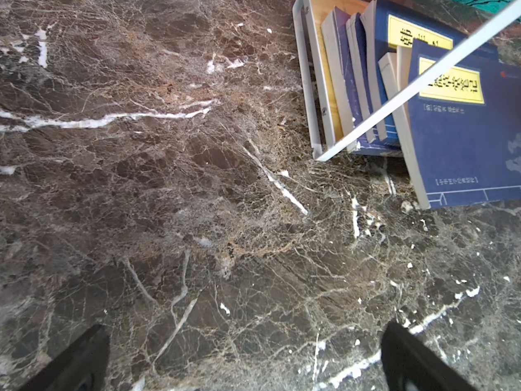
Tell me the gap between the fingertips and the navy book at column 480, row 143. Measure in inches. Round it. Tell me briefly.
Answer:
Estimated at 11 inches.
In which direction and by how much should the end effector translate sideways to align with the yellow label at column 455, row 87 in inches? Round it. Tell me briefly.
Answer:
Something like 8 inches to the right.
How far ahead of the fingertips is the yellow label at column 455, row 87, measured along the gripper's pointing direction in inches? Round it. Tell me briefly.
Answer:
8 inches ahead.
